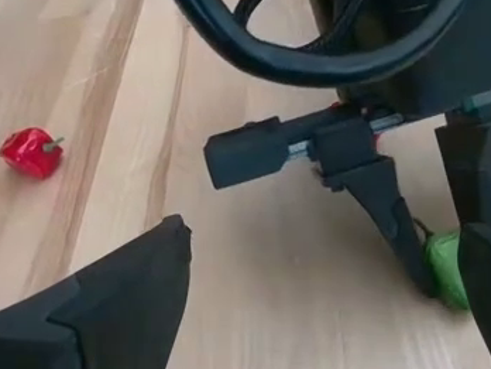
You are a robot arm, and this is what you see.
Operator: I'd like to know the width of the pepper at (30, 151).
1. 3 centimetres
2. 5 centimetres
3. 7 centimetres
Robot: 1
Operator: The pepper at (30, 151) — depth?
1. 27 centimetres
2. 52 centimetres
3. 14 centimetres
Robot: 1
